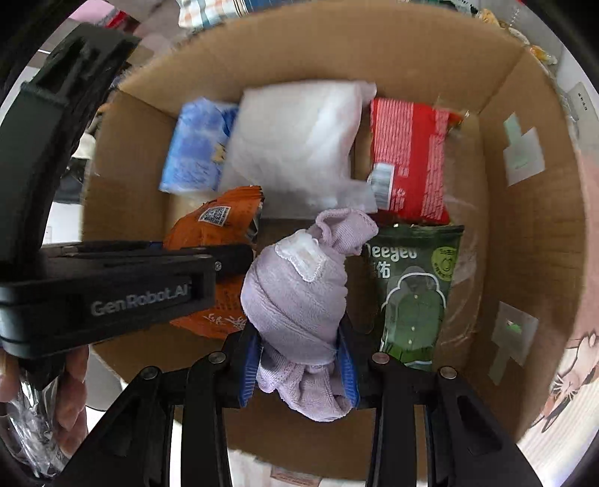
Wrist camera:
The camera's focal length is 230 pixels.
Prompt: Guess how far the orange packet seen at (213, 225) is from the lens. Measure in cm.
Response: About 13.0 centimeters from the camera.

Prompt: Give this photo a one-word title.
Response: Unpacking

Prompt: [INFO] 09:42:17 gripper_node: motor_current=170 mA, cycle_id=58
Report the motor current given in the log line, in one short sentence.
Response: The motor current is 170 mA.

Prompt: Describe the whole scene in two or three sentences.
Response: A black gripper holds a rolled lilac cloth over an open cardboard box. Inside the box are several packets in blue, white, red, orange and green. Part of a hand shows at the left edge, and there is some clutter around the box.

